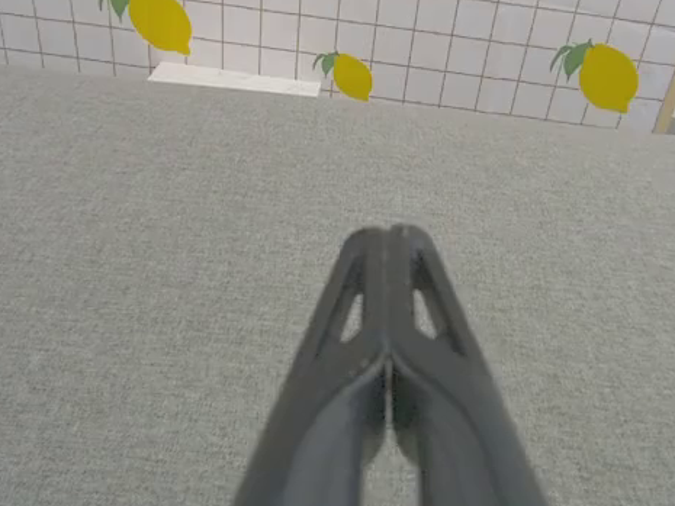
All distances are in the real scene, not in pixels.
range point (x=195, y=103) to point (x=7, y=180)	121 mm.
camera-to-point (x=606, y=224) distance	335 mm.
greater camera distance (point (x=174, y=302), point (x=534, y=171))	Point (x=534, y=171).
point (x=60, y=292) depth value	271 mm.
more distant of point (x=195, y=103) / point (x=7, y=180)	Point (x=195, y=103).
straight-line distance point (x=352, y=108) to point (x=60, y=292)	224 mm.
